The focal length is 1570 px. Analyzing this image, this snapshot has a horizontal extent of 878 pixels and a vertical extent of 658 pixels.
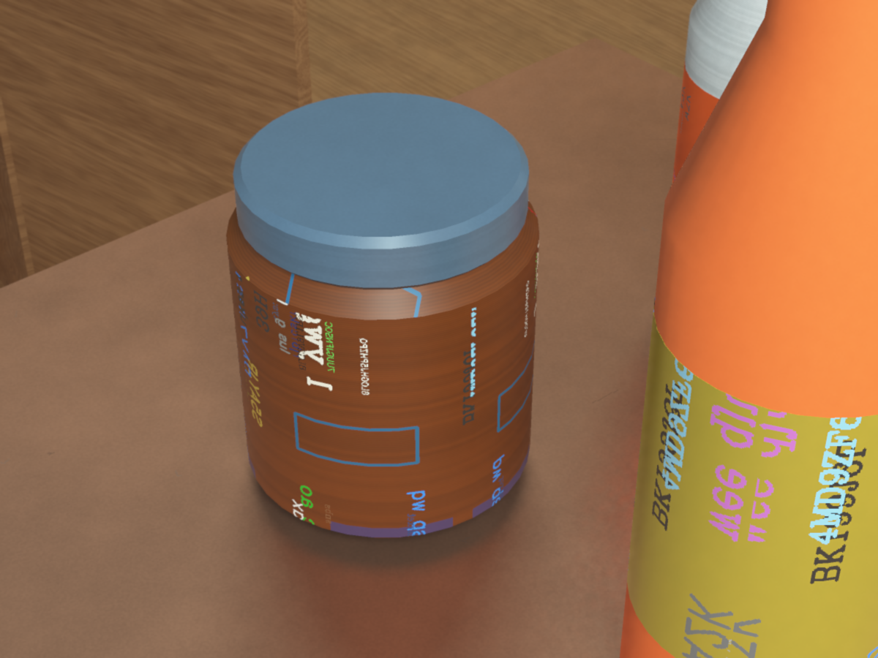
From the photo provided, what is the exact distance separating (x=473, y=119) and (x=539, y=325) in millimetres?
108

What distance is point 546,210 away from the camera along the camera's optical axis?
21.77 inches

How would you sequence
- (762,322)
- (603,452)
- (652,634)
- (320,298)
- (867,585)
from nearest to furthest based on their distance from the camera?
1. (762,322)
2. (867,585)
3. (652,634)
4. (320,298)
5. (603,452)

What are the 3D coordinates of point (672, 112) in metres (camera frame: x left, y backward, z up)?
(-0.091, -0.609, 0.084)

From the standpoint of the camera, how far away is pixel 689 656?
33.3 cm

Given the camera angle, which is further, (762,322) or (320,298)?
(320,298)

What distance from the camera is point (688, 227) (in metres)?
0.285

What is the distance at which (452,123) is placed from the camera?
1.331 feet

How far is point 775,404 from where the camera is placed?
0.285 metres

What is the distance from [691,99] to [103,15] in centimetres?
85.2

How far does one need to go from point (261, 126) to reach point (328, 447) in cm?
78.7

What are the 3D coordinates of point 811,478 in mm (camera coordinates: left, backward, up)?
(-69, -293, -28)

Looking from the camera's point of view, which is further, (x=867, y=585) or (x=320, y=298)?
(x=320, y=298)

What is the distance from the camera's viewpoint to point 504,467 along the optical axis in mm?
421

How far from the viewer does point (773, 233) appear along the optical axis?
27.1cm

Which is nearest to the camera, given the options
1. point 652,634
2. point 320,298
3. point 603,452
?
point 652,634

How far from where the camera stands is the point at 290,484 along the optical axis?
0.415 metres

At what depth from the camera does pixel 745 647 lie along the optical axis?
32.3 centimetres

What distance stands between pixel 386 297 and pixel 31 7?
985 mm

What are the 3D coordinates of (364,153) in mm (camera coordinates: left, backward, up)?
(19, -394, 44)

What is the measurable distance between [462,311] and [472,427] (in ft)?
0.125

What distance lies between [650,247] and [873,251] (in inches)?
10.54
